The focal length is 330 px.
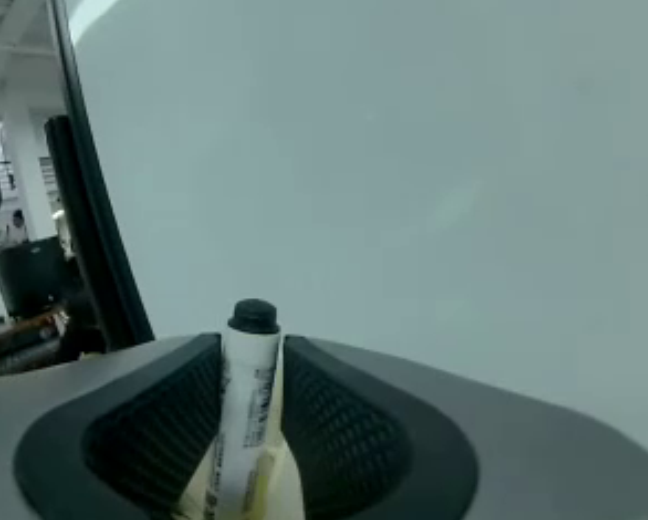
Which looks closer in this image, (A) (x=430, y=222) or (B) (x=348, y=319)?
(A) (x=430, y=222)

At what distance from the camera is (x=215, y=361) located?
0.327ft

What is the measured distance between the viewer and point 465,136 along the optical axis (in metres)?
0.108

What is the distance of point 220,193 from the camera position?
0.476 ft

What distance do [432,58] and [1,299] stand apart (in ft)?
11.018

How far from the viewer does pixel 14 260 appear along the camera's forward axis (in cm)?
164.8

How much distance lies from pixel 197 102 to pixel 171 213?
0.193 feet

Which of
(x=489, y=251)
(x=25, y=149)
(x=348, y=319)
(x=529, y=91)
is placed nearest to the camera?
(x=529, y=91)

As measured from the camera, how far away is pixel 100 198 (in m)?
0.169

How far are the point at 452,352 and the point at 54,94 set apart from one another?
3.595 meters

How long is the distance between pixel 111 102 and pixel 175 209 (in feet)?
0.247

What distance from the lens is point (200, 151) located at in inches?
5.55

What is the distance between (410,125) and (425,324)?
0.076 m

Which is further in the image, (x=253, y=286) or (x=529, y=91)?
(x=253, y=286)

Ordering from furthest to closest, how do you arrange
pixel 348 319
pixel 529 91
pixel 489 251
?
pixel 348 319 > pixel 489 251 > pixel 529 91

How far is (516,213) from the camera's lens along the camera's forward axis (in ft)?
0.365

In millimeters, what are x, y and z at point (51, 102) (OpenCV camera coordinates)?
(-2537, -1392, 2245)

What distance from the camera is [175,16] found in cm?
12.1

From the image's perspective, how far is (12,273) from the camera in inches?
65.17

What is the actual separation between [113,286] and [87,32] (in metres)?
0.162

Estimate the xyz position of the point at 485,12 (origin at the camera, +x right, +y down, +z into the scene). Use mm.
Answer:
(58, -79, 90)

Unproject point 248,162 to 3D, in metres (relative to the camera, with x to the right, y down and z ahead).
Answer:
(-0.032, -0.041, 0.136)
